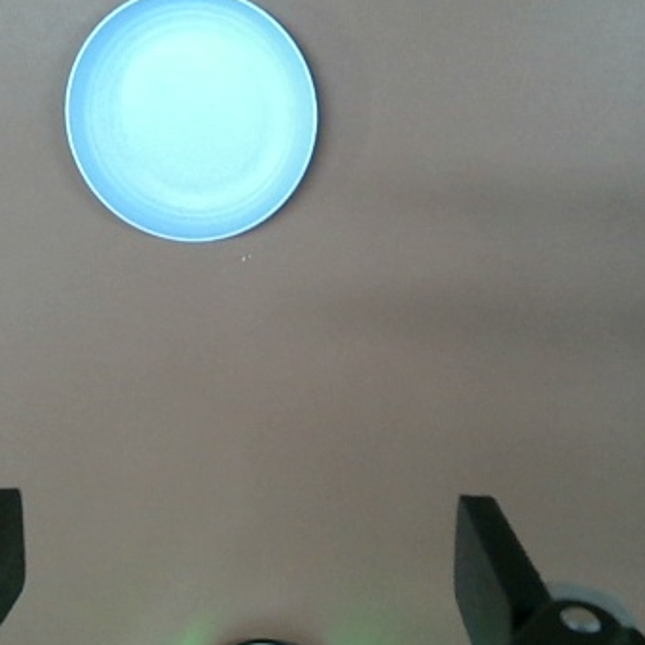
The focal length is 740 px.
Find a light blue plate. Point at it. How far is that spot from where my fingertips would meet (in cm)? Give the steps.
Where the fingertips would meet: pixel (240, 538), depth: about 16.4 cm
Light blue plate: pixel (190, 92), depth: about 59.0 cm
Forward = object depth - fingertip depth = 59.0 - 16.4 = 42.6 cm
Right of the fingertips: about -6.7 cm
Down from the fingertips: about -19.7 cm
Distance = sqrt(forward^2 + right^2 + down^2) = sqrt(42.6^2 + (-6.7)^2 + (-19.7)^2) = 47.4 cm
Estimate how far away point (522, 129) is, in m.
0.600
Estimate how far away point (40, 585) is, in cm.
71.0
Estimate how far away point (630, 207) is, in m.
0.614
